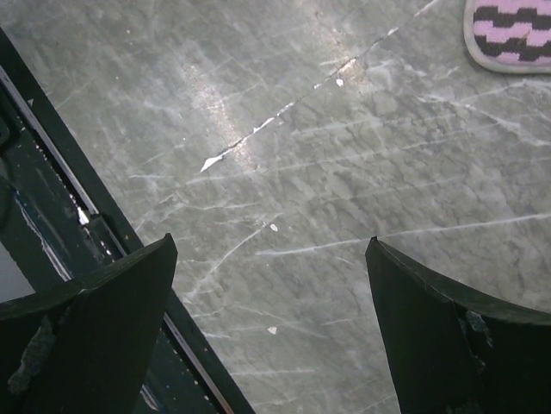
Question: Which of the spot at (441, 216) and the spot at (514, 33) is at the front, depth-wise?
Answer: The spot at (514, 33).

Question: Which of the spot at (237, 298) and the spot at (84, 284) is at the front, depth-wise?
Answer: The spot at (84, 284).

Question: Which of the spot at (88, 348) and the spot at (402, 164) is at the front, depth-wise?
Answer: The spot at (88, 348).

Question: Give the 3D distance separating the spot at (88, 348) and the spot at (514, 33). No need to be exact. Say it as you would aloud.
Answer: Three hundred eight millimetres.

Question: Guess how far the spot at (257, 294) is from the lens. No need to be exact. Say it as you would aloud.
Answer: Three hundred thirty-nine millimetres.

